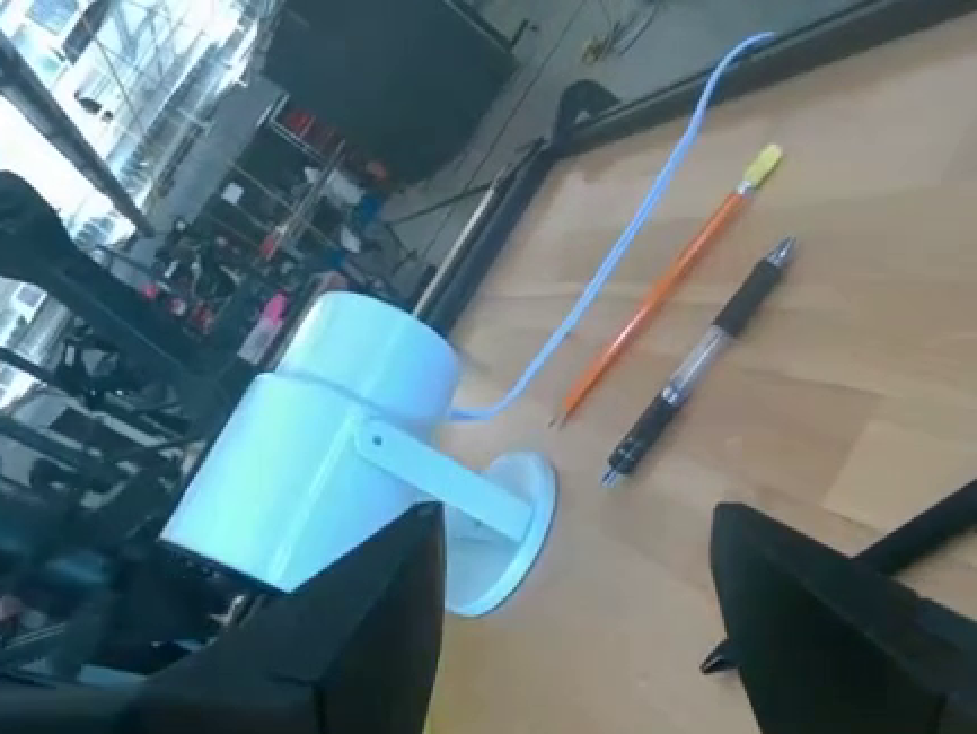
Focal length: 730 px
Prompt: What about the black pen, within 60 centimetres of the jaw tips?
Response: Yes

